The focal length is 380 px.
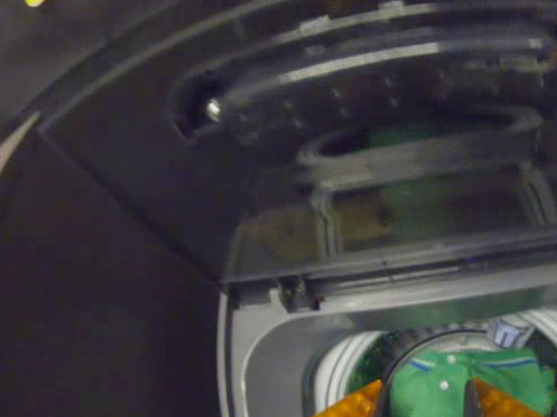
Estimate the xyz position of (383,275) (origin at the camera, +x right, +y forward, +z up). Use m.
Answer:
(0.076, 0.265, -0.057)

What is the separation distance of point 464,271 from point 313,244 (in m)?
0.110

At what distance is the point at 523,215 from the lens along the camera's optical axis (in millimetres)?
197

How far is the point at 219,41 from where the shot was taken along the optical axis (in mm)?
145

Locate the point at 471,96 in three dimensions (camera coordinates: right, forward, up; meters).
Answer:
(0.079, 0.141, 0.058)

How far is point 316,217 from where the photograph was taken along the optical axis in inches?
9.02

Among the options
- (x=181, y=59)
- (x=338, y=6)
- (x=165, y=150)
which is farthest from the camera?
(x=165, y=150)

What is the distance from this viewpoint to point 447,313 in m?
0.244

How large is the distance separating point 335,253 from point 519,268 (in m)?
0.133

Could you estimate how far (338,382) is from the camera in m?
0.287

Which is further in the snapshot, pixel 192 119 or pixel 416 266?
pixel 416 266

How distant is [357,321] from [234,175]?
156 millimetres

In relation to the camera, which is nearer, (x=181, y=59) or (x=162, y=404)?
(x=181, y=59)

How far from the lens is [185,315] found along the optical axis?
30.8cm

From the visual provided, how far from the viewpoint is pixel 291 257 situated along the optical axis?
269 millimetres

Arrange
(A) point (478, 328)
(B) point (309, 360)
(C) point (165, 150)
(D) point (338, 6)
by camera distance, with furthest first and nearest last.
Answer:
1. (B) point (309, 360)
2. (A) point (478, 328)
3. (C) point (165, 150)
4. (D) point (338, 6)

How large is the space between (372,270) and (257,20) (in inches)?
8.13

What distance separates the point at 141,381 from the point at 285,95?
249mm

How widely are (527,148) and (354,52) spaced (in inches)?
4.10

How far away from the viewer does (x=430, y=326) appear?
26.2cm

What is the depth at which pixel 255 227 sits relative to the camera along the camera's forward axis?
247 millimetres

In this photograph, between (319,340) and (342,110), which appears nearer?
(342,110)

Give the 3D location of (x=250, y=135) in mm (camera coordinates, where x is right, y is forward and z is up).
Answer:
(-16, 182, 40)
